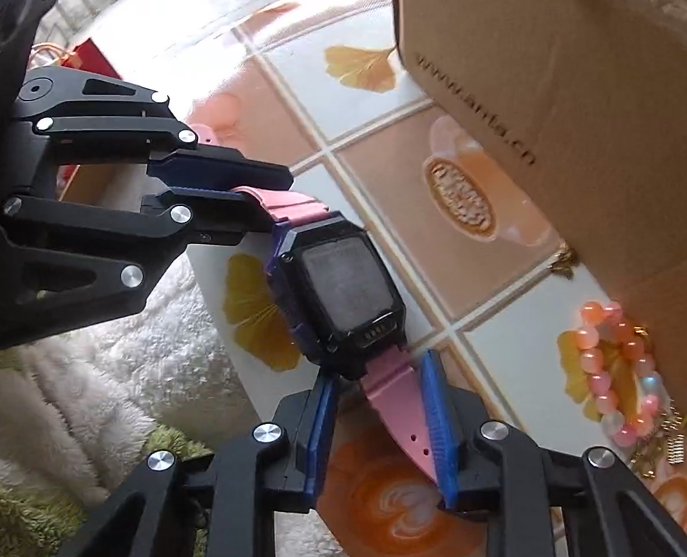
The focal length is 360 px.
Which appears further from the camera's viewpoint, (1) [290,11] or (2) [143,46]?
(2) [143,46]

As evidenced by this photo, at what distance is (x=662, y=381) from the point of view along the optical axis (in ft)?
0.291

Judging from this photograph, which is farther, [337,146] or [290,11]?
[290,11]

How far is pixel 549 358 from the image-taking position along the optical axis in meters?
0.099

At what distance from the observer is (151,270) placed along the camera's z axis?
0.295ft

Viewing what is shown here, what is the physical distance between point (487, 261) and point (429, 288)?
22 millimetres

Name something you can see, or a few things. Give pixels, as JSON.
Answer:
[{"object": "beaded bracelet", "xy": [621, 370]}, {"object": "pink-strapped smartwatch", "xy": [344, 296]}]

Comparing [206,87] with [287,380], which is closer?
[287,380]

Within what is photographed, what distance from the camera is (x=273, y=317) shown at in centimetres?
11.9

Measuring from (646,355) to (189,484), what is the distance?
0.144 m

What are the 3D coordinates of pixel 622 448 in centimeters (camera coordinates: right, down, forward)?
(9.4, 6.0, 8.5)

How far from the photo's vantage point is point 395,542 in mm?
91

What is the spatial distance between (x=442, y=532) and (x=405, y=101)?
0.526 ft

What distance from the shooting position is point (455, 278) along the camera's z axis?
111 mm

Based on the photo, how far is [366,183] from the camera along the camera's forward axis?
12.5 centimetres

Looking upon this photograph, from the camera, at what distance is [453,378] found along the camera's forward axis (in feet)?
0.335

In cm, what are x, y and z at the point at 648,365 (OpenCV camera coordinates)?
(10.7, 3.1, 9.0)

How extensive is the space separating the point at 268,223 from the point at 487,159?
0.271 ft
